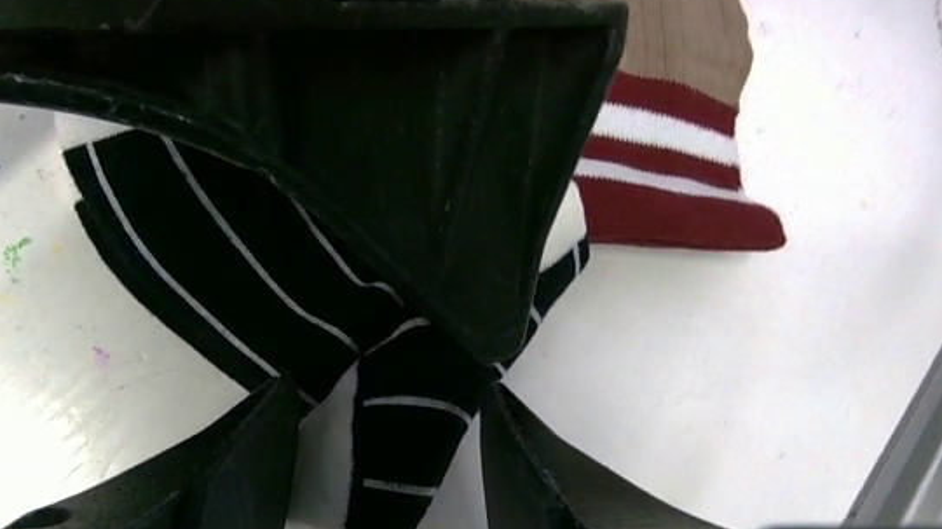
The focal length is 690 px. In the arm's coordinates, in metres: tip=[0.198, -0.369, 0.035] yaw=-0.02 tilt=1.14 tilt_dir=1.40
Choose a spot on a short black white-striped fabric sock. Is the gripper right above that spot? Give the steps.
Short black white-striped fabric sock: pixel (236, 269)
Where the gripper would land: (383, 396)
Error right in the picture ~ -0.033 m
Error up in the picture ~ 0.028 m
Picture right, in the arm's axes = (cos(yaw), sin(yaw)) = (cos(-0.02), sin(-0.02)) = (1.000, -0.020)
Picture up, in the arm's axes = (-sin(yaw), cos(yaw)) = (0.020, 1.000)
Move = error right * picture right + error up * picture up = -0.033 * (1.000, -0.020) + 0.028 * (0.020, 1.000) = (-0.032, 0.029) m
Goal = tip + move = (0.198, -0.369) + (-0.032, 0.029) = (0.166, -0.340) m
Distance to move = sqrt((-0.032)**2 + 0.029**2) = 0.043 m
Lined up (within 0.02 m)? 0.043 >= 0.02, so no
